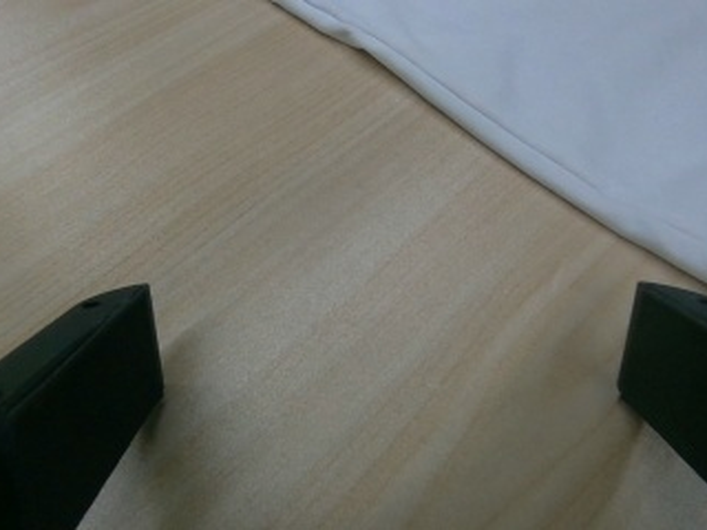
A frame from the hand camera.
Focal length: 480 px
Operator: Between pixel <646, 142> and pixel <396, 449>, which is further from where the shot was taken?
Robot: pixel <646, 142>
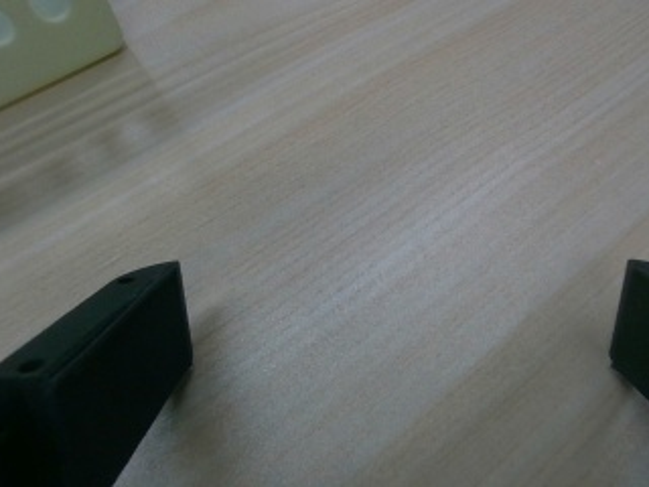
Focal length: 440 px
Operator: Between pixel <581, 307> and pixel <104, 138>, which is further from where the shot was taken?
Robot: pixel <104, 138>
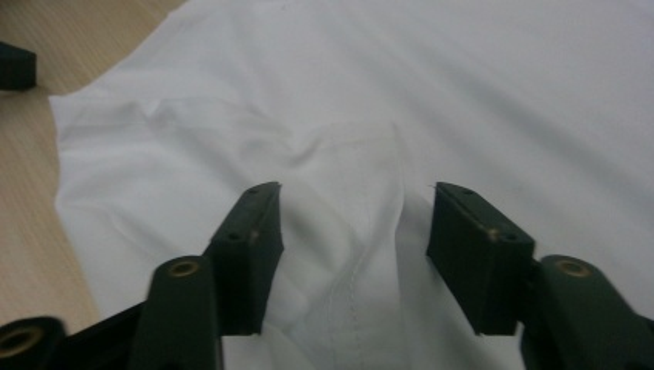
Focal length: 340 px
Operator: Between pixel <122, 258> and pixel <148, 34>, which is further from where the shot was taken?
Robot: pixel <148, 34>
